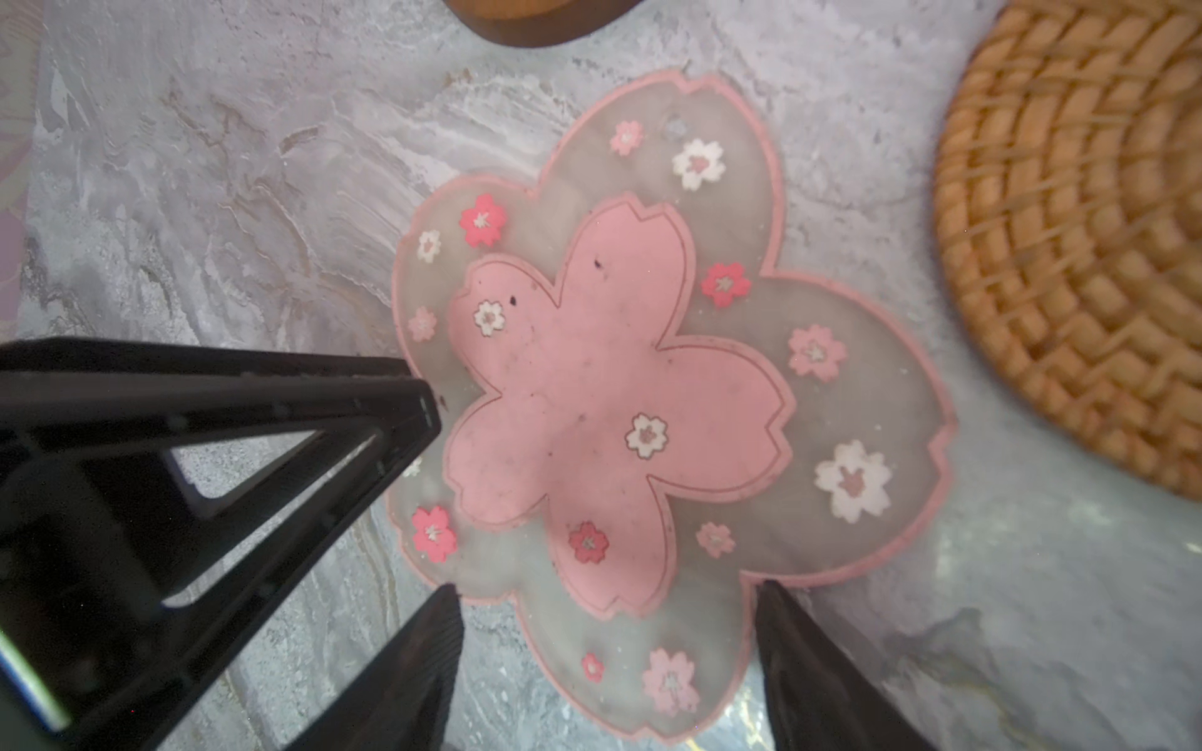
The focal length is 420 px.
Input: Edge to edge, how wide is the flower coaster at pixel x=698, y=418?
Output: Approximately 14.2 centimeters.
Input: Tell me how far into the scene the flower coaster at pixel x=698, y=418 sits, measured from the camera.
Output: I'd estimate 10.3 centimeters.
